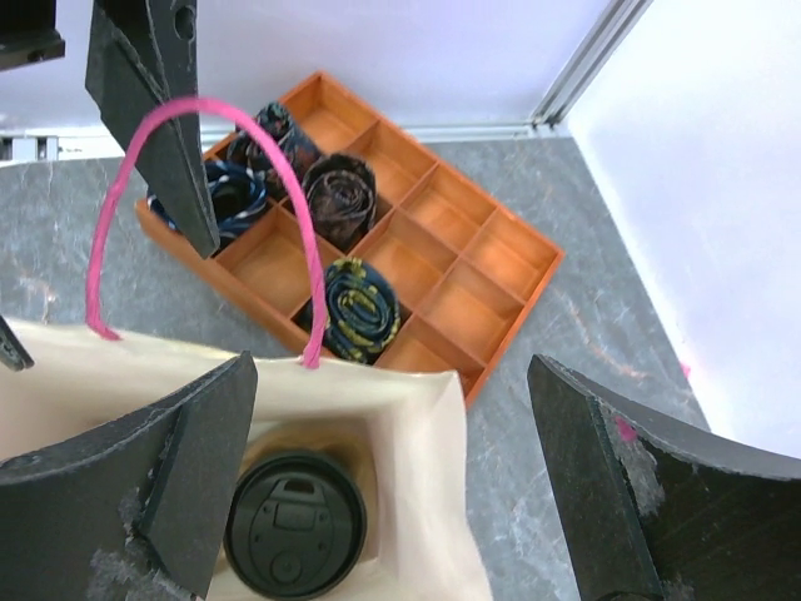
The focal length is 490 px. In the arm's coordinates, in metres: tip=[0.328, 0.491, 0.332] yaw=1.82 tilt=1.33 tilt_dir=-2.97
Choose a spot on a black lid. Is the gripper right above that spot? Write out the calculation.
Black lid: pixel (295, 531)
Where the gripper would land: (314, 457)
Gap right in the image ≈ -0.007 m
Gap up in the image ≈ -0.040 m
Image right, in the arm's axes = (cos(yaw), sin(yaw)) = (cos(1.82), sin(1.82)) = (-0.247, 0.969)
Image up, in the arm's axes = (-sin(yaw), cos(yaw)) = (-0.969, -0.247)
Move = gap right · image right + gap up · image up = -0.007 · (-0.247, 0.969) + (-0.040) · (-0.969, -0.247) = (0.040, 0.003) m
New position = tip + move = (0.328, 0.491) + (0.040, 0.003) = (0.368, 0.494) m
Length of the move = √(0.040² + 0.003²) = 0.040 m
Lined up (within 0.02 m)? 0.040 ≥ 0.02, so no
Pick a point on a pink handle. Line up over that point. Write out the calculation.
Pink handle: pixel (184, 105)
Where the gripper would land: (314, 457)
Gap right in the image ≈ -0.072 m
Gap up in the image ≈ 0.080 m
Image right, in the arm's axes = (cos(yaw), sin(yaw)) = (cos(1.82), sin(1.82)) = (-0.247, 0.969)
Image up, in the arm's axes = (-sin(yaw), cos(yaw)) = (-0.969, -0.247)
Move = gap right · image right + gap up · image up = -0.072 · (-0.247, 0.969) + 0.080 · (-0.969, -0.247) = (-0.060, -0.090) m
New position = tip + move = (0.328, 0.491) + (-0.060, -0.090) = (0.268, 0.401) m
Length of the move = √((-0.060)² + (-0.090)²) = 0.108 m
Lined up before the move (within 0.02 m)? 0.108 ≥ 0.02, so no
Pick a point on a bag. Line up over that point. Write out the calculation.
Bag: pixel (402, 407)
Where the gripper would land: (314, 457)
Gap right in the image ≈ 0.026 m
Gap up in the image ≈ 0.009 m
Image right, in the arm's axes = (cos(yaw), sin(yaw)) = (cos(1.82), sin(1.82)) = (-0.247, 0.969)
Image up, in the arm's axes = (-sin(yaw), cos(yaw)) = (-0.969, -0.247)
Move = gap right · image right + gap up · image up = 0.026 · (-0.247, 0.969) + 0.009 · (-0.969, -0.247) = (-0.015, 0.023) m
New position = tip + move = (0.328, 0.491) + (-0.015, 0.023) = (0.313, 0.514) m
Length of the move = √((-0.015)² + 0.023²) = 0.027 m
Lined up before the move (within 0.02 m)? 0.027 ≥ 0.02, so no
